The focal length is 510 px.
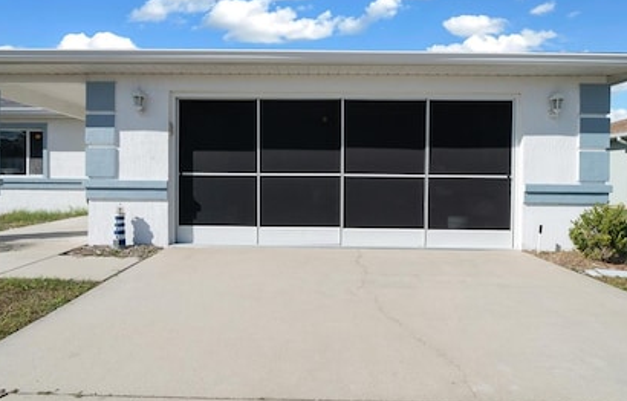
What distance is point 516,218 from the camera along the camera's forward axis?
926cm

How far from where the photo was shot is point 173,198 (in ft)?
30.2

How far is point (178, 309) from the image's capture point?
549cm

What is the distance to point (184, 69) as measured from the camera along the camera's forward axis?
344 inches

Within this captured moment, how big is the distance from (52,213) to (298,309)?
1237cm

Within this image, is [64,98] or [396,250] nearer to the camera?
[396,250]

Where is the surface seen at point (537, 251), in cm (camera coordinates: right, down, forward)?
(391, 88, 906)

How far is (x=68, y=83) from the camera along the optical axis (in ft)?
30.6

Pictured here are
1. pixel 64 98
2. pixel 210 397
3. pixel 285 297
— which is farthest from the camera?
pixel 64 98

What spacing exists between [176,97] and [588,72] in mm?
7131

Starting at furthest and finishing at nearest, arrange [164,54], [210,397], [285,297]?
[164,54]
[285,297]
[210,397]

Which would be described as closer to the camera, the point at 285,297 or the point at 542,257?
the point at 285,297

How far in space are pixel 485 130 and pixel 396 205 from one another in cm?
209

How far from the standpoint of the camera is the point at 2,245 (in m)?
9.26

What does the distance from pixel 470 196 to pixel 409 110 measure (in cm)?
191

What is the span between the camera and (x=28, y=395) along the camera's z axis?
3.53 m

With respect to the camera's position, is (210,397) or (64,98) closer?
(210,397)

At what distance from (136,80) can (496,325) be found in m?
7.10

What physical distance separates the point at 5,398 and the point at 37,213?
13.2 metres

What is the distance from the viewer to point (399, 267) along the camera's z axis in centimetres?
772

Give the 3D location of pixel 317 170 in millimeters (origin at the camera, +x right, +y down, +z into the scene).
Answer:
(67, -550, 9254)

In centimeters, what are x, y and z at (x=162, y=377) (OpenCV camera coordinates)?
(-112, 131, 384)

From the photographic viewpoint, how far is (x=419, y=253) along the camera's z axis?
8824 mm
